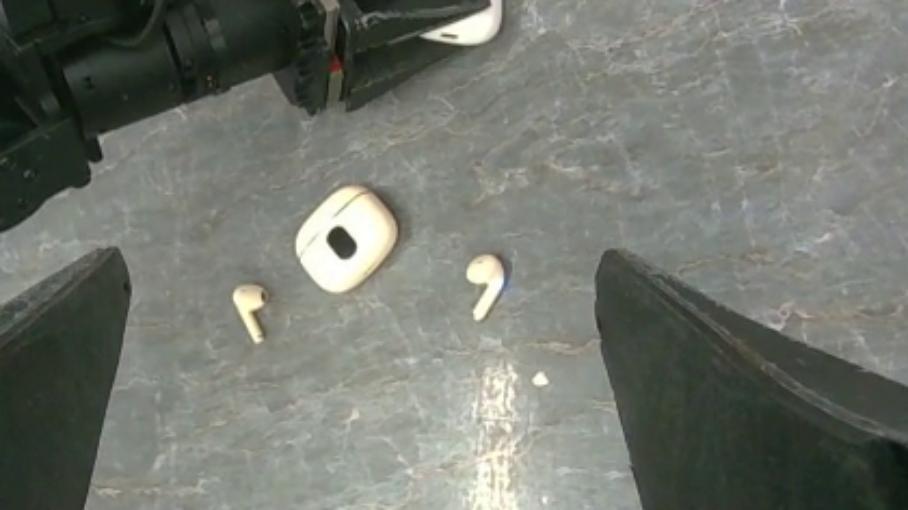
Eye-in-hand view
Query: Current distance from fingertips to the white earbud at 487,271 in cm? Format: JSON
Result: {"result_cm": 27}
